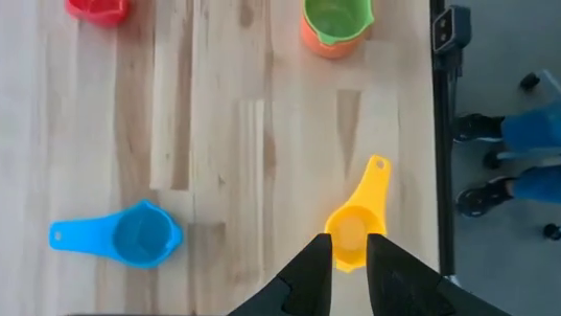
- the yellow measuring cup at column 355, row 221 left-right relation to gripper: Right.
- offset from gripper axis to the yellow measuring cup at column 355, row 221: 0.028 meters right, 0.114 meters down.
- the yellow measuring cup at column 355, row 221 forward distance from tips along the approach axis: 0.268 meters.
